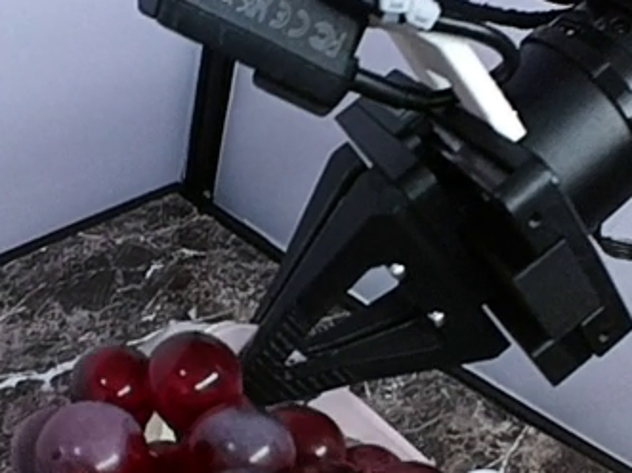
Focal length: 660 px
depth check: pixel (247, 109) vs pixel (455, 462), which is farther pixel (247, 109)
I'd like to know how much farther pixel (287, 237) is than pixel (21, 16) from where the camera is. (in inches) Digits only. 10.5
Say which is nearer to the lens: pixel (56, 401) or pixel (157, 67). pixel (56, 401)
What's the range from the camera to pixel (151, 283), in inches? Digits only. 24.8
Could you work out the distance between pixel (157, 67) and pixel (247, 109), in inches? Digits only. 4.7
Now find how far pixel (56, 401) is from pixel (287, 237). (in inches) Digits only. 14.5
